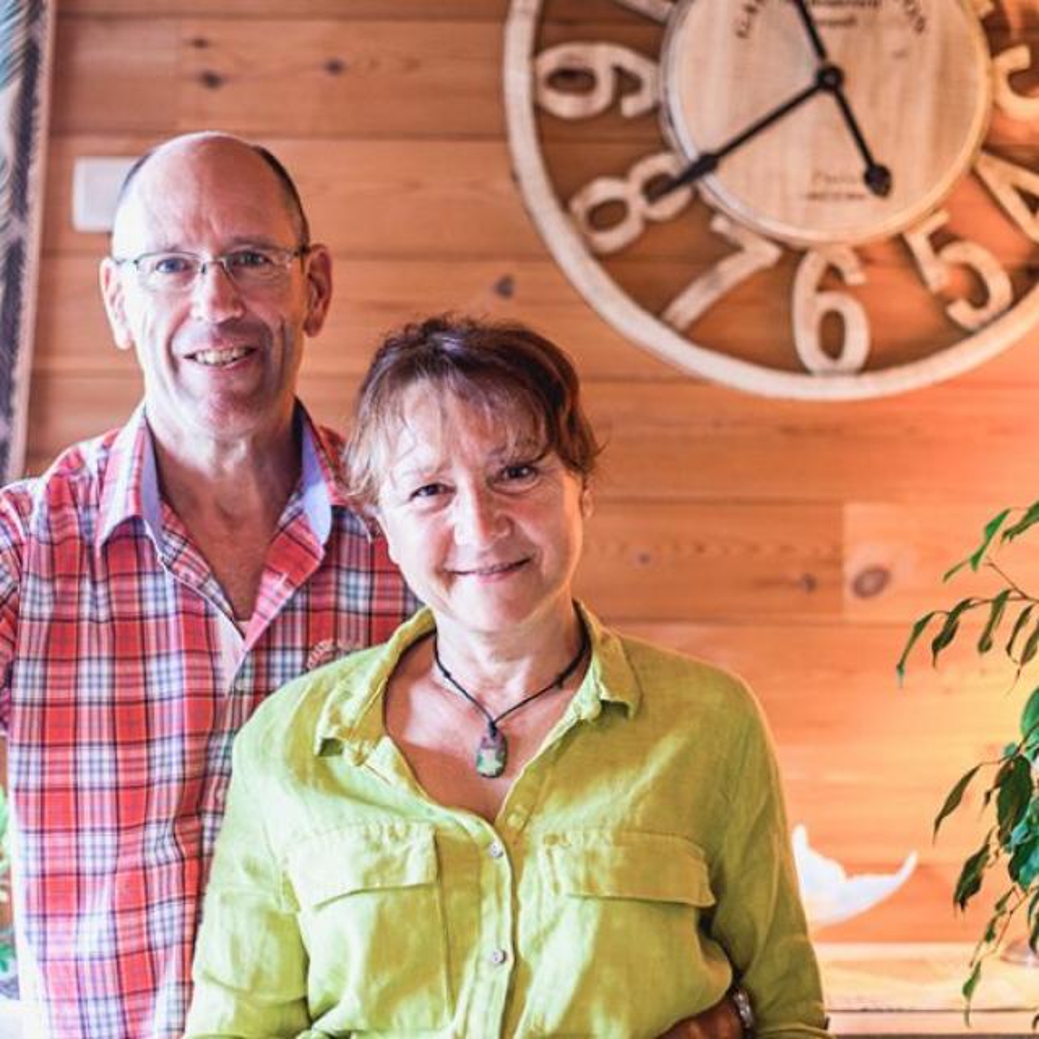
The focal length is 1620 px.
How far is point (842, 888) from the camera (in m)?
2.037
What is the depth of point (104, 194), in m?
2.184
